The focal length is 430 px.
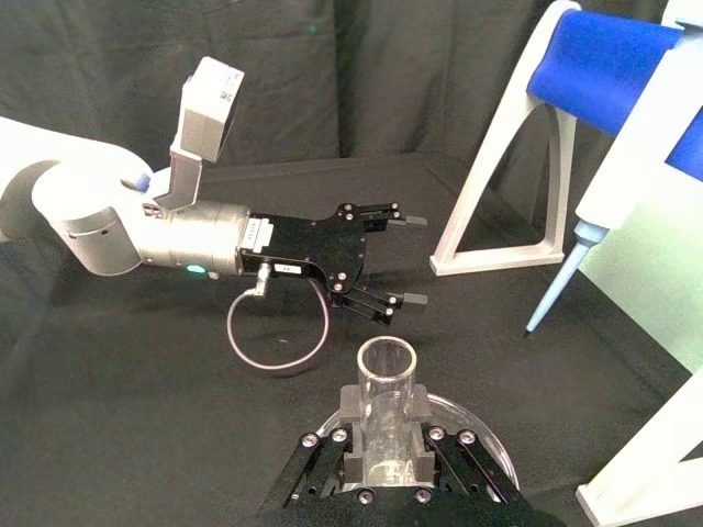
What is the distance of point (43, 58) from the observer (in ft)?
1.966

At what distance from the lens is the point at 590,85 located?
32.2 cm

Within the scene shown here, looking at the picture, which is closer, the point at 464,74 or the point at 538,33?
the point at 538,33

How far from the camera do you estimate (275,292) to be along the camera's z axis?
0.464m

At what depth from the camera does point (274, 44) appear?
2.063 ft

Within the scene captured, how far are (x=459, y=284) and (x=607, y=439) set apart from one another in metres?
0.206

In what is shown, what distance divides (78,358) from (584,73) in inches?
19.32

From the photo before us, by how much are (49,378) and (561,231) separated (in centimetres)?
54.2

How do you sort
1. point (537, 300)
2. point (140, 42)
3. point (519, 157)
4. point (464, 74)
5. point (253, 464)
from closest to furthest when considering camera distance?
1. point (253, 464)
2. point (537, 300)
3. point (140, 42)
4. point (464, 74)
5. point (519, 157)

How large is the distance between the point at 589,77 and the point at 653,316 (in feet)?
1.955

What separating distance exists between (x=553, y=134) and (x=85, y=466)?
0.502m

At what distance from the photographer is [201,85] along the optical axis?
0.743 feet

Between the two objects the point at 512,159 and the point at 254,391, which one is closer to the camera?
the point at 254,391

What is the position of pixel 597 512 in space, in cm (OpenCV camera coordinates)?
(16.1, 16.2, 28.0)

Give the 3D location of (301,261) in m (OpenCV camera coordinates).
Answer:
(-0.038, -0.002, 0.334)

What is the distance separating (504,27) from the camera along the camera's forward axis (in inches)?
26.11

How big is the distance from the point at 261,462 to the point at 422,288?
251mm

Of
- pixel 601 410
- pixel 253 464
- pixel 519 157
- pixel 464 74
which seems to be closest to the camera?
pixel 253 464

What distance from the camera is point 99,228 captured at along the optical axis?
0.318 meters

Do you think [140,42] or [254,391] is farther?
[140,42]

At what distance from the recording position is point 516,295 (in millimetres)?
474

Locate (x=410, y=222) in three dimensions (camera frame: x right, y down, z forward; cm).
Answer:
(5.1, -3.6, 37.3)

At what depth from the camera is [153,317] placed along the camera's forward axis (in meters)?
0.434
